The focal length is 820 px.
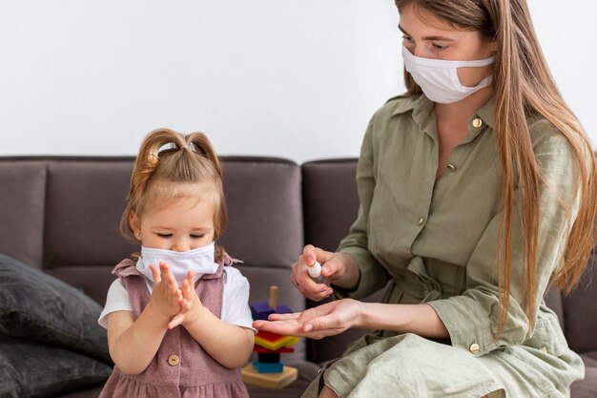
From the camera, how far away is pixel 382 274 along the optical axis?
2.04 metres

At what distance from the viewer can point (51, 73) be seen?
8.65ft

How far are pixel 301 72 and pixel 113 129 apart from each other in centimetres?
64

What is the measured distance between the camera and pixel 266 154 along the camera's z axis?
2.74 m

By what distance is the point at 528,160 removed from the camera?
1.61 m

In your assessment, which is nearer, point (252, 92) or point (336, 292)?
point (336, 292)

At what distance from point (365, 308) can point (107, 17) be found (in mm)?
1468

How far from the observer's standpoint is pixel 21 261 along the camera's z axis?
233 centimetres

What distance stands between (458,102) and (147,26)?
3.93 feet

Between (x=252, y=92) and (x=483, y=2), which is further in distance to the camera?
(x=252, y=92)

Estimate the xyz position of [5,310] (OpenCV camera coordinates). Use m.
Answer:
(-0.69, 0.26, 1.94)

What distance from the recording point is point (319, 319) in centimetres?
157

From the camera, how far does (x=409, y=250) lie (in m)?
1.82

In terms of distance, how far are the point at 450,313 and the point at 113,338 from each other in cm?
67

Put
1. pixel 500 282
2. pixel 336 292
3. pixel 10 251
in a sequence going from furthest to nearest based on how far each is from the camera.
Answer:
pixel 10 251 → pixel 336 292 → pixel 500 282

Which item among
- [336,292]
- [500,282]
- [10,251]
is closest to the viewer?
[500,282]

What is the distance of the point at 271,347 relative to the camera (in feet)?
6.89

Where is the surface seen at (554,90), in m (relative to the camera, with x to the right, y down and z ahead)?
(0.54, -0.23, 1.73)

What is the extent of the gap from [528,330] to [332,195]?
899 millimetres

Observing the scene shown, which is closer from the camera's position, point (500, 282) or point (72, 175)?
point (500, 282)

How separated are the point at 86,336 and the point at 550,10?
5.89ft

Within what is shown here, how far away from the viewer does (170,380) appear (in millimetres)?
1612

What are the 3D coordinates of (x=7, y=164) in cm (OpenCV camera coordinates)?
(-85, -10, 240)
